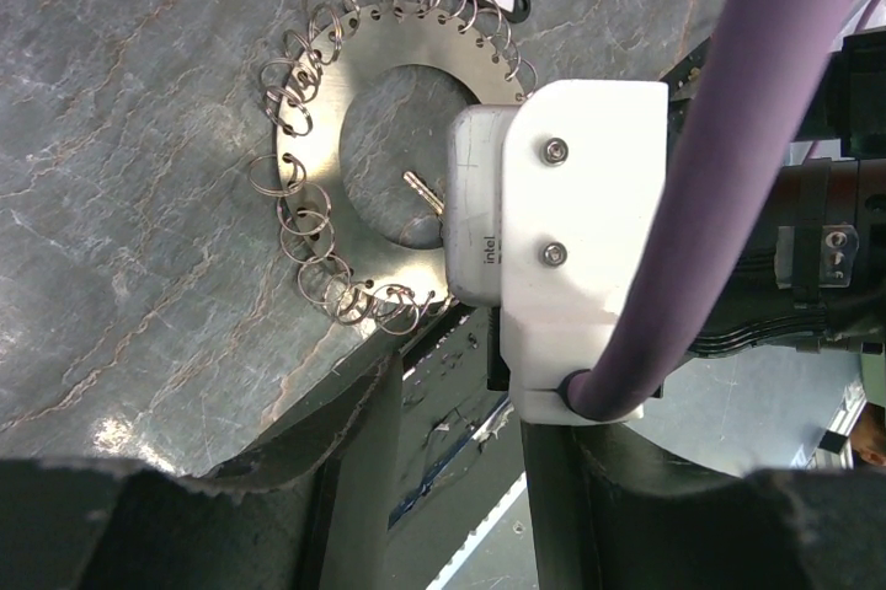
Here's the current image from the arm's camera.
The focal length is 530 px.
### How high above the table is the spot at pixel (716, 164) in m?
It's 0.206 m up.

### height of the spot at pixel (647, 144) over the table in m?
Its height is 0.168 m.

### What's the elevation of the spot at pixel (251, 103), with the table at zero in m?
Its height is 0.000 m.

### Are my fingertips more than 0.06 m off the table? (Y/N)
Y

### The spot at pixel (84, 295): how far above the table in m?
Its height is 0.000 m.

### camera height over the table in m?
It's 0.229 m up.

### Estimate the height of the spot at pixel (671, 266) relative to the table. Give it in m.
Its height is 0.201 m.

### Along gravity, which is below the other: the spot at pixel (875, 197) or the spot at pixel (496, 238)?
It's the spot at pixel (496, 238).

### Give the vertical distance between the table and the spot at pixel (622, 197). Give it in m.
Its height is 0.166 m.

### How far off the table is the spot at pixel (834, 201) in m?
Its height is 0.173 m.

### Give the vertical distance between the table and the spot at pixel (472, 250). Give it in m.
It's 0.146 m up.

